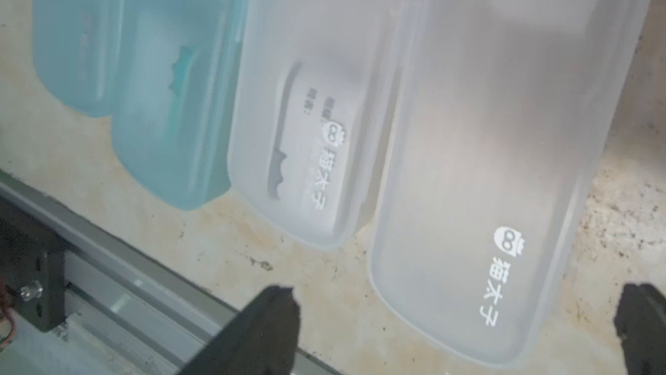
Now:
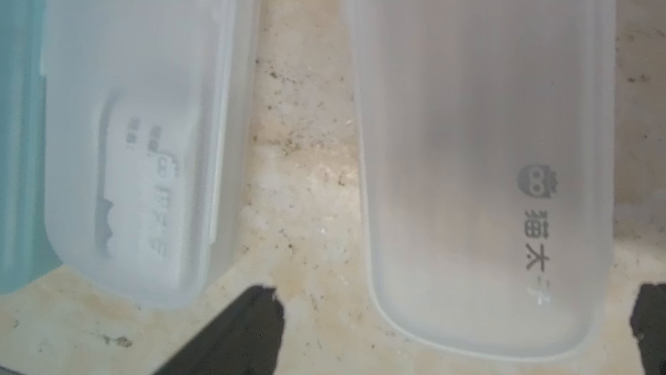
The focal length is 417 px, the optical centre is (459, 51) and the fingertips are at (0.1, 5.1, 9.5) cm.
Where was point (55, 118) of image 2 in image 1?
[247, 78]
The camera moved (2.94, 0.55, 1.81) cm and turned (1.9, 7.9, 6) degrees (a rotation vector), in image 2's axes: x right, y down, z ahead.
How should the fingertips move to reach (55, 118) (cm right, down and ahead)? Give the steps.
Same point in image 1: (247, 78)
Lens distortion: small
Corrected for the turn = (247, 78) rotated by (-1.9, -7.9, -6) degrees = (173, 122)
Disparity in x = 173 − 55 = 118 px
Pixels from centre = 173 − 459 = -286 px
Depth = (focal length × move right − pixels from centre × move ahead) / disparity = (417 × 2.94 − (-286) × 1.81) / 118 = (1225.98 − (-517.66)) / 118 = 1743.64 / 118 = 14.8 cm
Right of the camera ≈ -14.4 cm
Down from the camera ≈ 2.2 cm
Offset = (right, down, depth) − fingertips = (-14.4, 2.2, 14.8) − (0.1, 5.1, 9.5) = (-14.5, -2.9, 5.3) cm
Between the fingers? no
